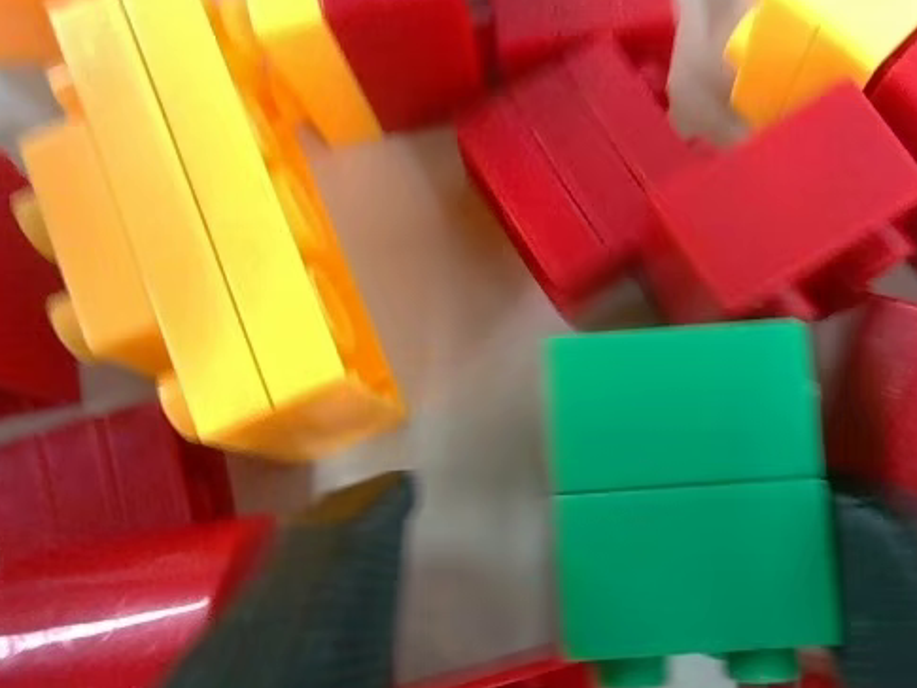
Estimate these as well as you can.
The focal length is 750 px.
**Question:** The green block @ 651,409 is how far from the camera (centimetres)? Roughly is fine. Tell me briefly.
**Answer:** From where the picture was taken, the green block @ 651,409 is about 9 centimetres away.

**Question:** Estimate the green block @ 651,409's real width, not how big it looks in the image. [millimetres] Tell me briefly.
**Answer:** The true width of the green block @ 651,409 is 19 millimetres.

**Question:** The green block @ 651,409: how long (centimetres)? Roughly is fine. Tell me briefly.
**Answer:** In the real world, the longest dimension of the green block @ 651,409 is about 3 centimetres.

